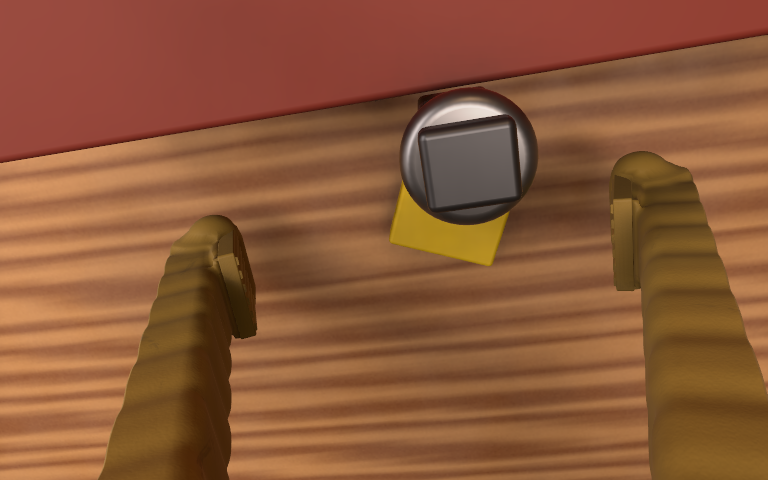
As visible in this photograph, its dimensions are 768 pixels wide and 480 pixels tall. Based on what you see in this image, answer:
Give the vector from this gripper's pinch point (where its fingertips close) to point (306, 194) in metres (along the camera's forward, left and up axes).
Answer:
(0.050, 0.053, 0.019)

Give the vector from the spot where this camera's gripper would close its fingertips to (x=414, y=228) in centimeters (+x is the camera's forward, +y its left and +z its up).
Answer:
(3.4, 0.2, 0.2)

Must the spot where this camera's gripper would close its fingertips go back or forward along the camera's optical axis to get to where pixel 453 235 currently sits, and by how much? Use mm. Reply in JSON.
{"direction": "forward", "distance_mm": 34}

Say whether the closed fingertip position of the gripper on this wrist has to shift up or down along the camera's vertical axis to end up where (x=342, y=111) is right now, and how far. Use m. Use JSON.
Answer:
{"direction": "up", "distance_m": 0.056}

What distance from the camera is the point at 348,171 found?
0.278 meters

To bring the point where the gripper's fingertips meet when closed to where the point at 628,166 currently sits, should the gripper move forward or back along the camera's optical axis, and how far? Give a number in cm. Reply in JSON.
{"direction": "back", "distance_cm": 3.0}

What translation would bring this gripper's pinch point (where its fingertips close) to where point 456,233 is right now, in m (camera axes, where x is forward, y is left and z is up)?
(0.034, -0.018, 0.000)

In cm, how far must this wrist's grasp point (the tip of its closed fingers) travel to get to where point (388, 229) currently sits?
5.6

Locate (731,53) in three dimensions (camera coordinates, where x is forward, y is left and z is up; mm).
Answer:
(250, -149, 80)

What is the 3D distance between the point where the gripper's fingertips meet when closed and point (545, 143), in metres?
0.080

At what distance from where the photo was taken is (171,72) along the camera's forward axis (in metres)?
0.133

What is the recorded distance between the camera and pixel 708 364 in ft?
0.333

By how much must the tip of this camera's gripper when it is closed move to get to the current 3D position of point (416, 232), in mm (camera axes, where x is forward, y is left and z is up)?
(35, 1, 0)

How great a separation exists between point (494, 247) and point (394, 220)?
1.87 inches

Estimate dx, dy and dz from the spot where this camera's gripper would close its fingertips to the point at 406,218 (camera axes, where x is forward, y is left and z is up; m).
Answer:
(0.032, 0.005, 0.007)

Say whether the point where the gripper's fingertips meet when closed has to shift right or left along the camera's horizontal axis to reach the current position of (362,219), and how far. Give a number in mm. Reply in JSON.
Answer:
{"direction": "left", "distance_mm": 26}

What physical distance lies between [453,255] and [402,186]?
1.59 inches

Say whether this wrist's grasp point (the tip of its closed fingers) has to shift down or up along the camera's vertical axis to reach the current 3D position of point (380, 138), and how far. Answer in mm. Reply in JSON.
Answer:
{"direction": "up", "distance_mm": 44}

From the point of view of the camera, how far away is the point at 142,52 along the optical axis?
13.2 centimetres

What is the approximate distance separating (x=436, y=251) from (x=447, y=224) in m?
0.014
